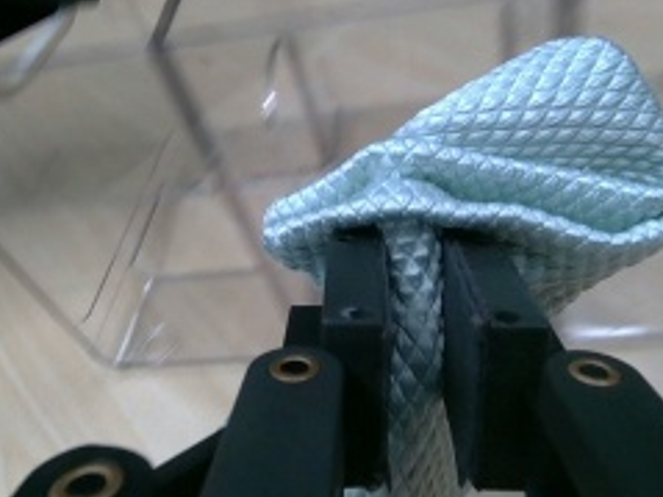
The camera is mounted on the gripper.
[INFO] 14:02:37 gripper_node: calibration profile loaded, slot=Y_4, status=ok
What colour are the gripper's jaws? The gripper's jaws are black.
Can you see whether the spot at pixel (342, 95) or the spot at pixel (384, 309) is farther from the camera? The spot at pixel (342, 95) is farther.
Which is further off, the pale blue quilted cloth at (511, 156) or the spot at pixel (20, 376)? the spot at pixel (20, 376)
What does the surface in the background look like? It is a light, pale-brown surface that looks like wood.
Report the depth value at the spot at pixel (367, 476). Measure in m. Approximately 0.076 m.
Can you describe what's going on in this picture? A gripper is pinching a shiny, pale blue-green piece of fabric with a diamond-textured pattern between its two jaws. Behind it, out of focus, is a clear plastic structure with several panels on a light surface.
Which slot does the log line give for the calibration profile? Slot Y_4
